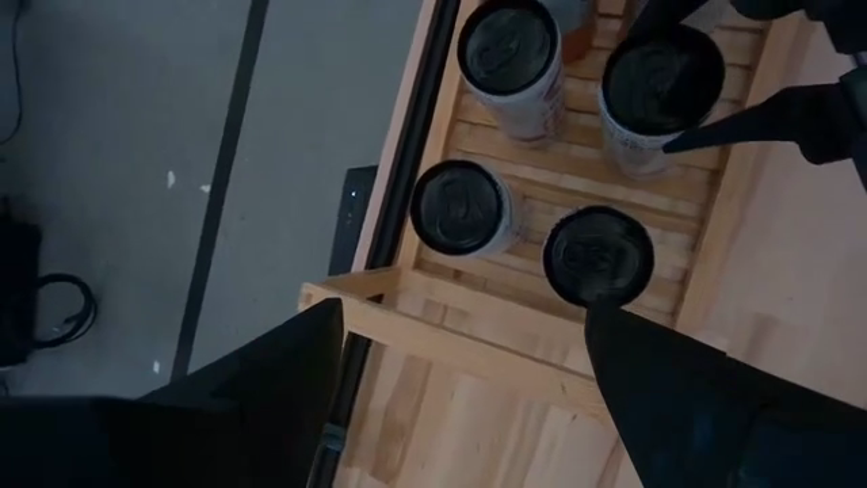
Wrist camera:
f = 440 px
| the black-topped can at (x=598, y=252) depth | 22.5 cm. |
| side offset the black-topped can at (x=598, y=252) | Right by 7.3 cm. |
